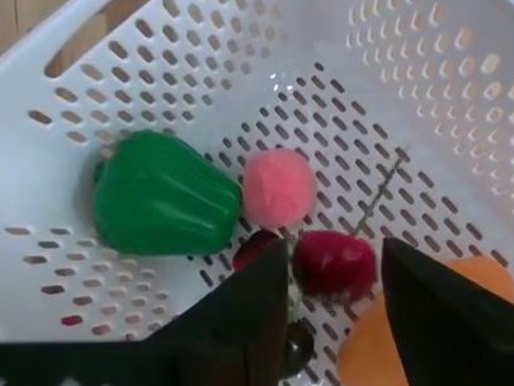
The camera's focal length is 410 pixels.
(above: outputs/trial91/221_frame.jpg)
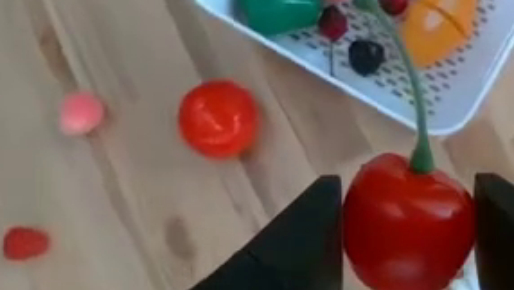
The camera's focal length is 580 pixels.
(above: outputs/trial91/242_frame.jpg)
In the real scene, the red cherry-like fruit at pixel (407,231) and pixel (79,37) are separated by 42.6 centimetres, point to point.
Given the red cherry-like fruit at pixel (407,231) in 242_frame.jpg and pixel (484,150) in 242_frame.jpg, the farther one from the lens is pixel (484,150) in 242_frame.jpg.
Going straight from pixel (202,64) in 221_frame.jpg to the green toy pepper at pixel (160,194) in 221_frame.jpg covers 5.4 centimetres.
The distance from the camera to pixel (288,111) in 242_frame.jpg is 42.9 centimetres.
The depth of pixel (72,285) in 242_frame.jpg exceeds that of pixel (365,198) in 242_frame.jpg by 35.5 centimetres.
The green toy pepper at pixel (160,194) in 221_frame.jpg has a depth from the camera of 15.2 centimetres.
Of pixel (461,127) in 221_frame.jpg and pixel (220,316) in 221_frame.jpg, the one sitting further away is pixel (461,127) in 221_frame.jpg.
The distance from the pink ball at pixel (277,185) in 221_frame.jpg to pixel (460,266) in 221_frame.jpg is 7.4 centimetres.
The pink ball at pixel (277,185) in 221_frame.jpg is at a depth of 15.8 centimetres.
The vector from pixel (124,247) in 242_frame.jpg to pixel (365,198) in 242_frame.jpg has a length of 37.0 centimetres.
